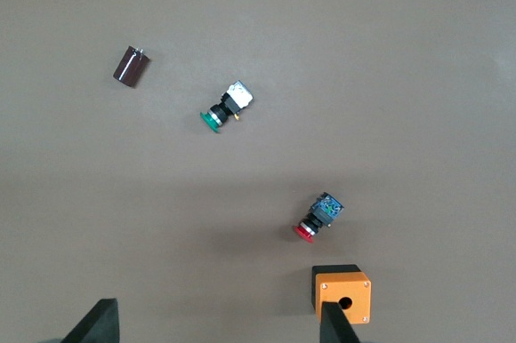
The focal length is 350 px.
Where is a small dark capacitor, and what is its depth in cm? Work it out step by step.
Position in the image: (133, 64)
Edge pixels: (122, 82), (141, 49)
Size in pixels = √((141 − 122)² + (82 − 49)²) = 38 px
Real size ≈ 5.3 cm
Distance = focal length × real size / size in pixels = 350 × 5.3 / 38 = 48.8 cm
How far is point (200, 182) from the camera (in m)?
0.549
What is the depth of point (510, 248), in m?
0.574
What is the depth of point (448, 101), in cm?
53.0
